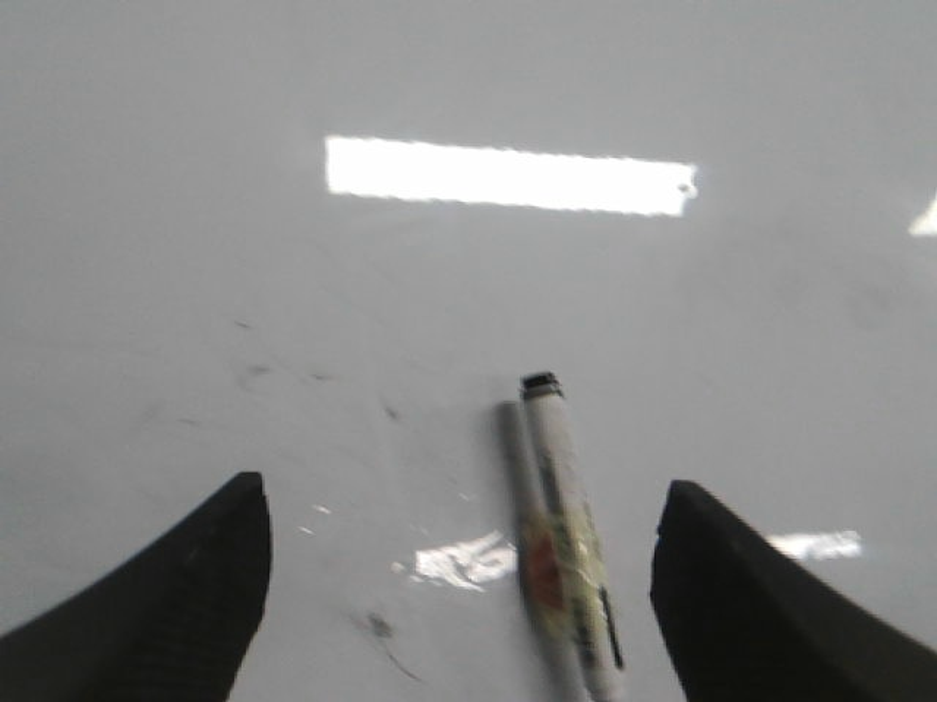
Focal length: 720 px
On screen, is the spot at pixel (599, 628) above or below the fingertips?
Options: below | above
below
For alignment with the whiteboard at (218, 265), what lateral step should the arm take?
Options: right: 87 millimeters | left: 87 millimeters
left: 87 millimeters
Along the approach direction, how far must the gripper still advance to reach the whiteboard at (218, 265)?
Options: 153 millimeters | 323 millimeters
153 millimeters
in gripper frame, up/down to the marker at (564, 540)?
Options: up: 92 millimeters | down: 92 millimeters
down: 92 millimeters
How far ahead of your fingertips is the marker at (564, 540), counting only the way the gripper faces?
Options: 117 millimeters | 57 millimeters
117 millimeters
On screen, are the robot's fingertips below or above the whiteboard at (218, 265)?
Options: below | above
below
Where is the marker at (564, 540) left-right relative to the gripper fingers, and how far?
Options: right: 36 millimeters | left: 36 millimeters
right: 36 millimeters
